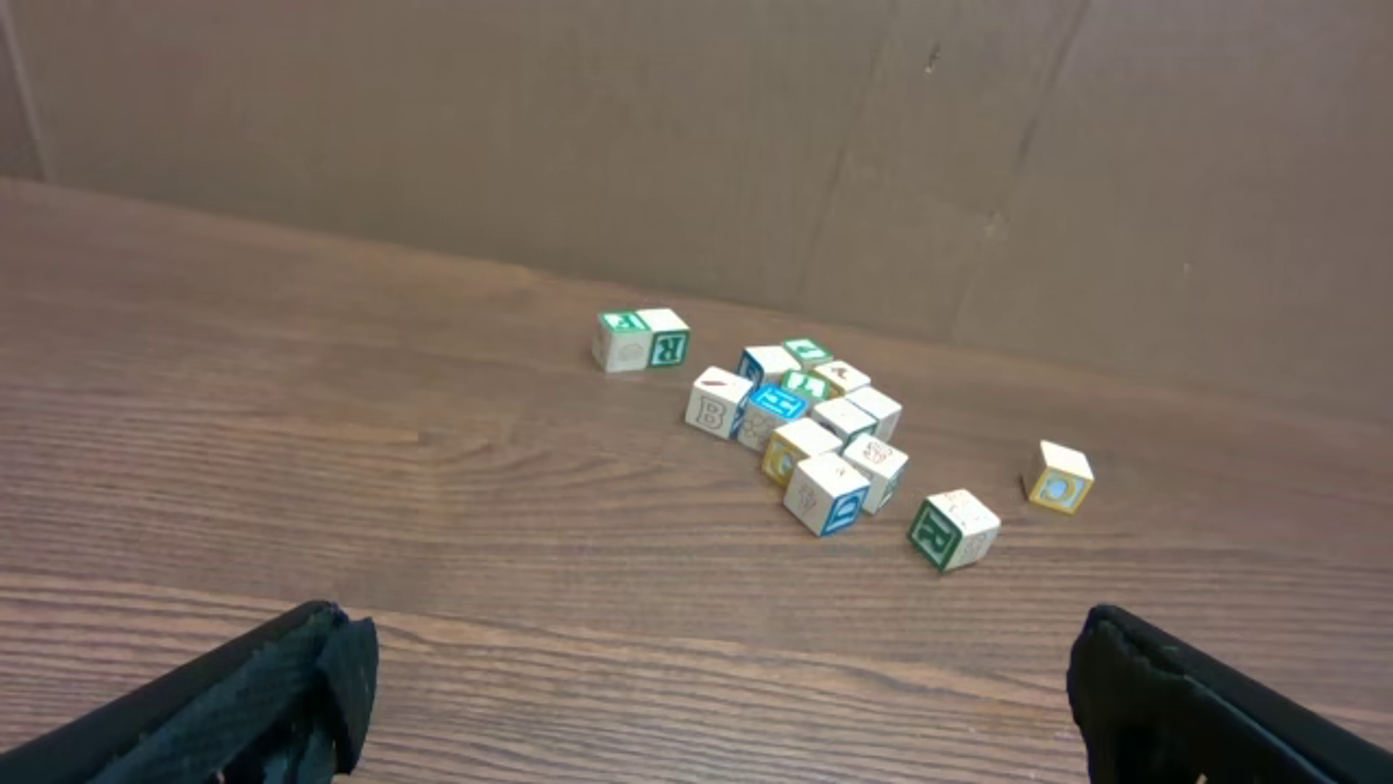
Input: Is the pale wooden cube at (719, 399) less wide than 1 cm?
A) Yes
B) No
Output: B)
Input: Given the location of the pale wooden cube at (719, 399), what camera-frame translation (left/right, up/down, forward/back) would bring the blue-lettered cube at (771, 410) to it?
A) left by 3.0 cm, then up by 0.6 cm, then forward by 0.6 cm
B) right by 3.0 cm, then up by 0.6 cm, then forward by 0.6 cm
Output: A)
